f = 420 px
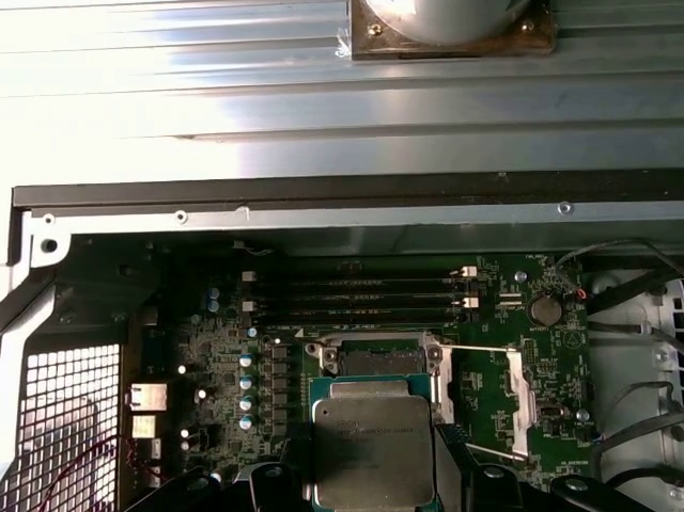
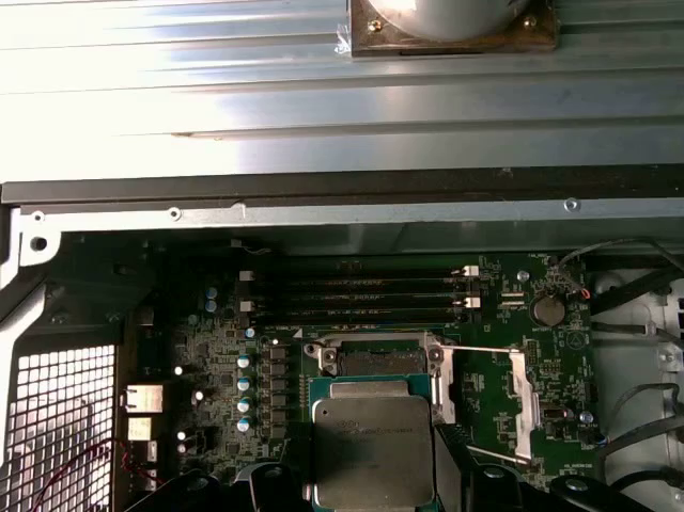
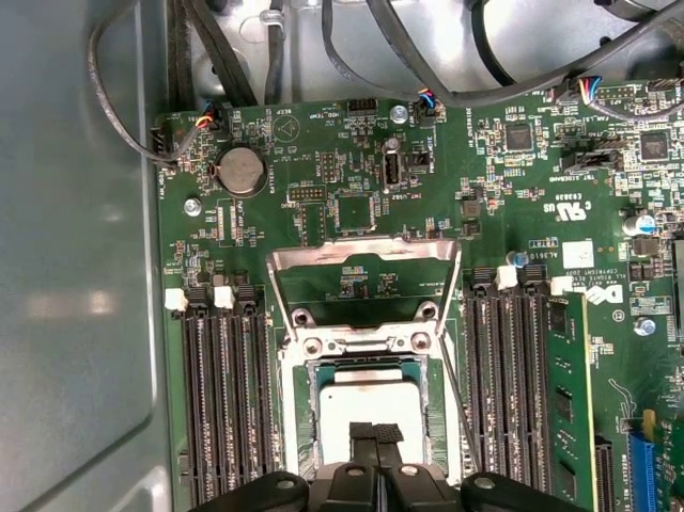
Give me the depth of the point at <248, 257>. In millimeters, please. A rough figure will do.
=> 189 mm.
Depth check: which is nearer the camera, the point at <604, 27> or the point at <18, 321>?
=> The point at <18, 321>.
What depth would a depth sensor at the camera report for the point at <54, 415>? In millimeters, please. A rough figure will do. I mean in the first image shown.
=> 204 mm.
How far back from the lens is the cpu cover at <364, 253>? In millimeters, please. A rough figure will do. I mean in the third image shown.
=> 185 mm.
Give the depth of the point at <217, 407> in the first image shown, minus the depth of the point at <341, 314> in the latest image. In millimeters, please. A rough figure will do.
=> 104 mm.
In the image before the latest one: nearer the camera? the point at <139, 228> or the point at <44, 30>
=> The point at <139, 228>.
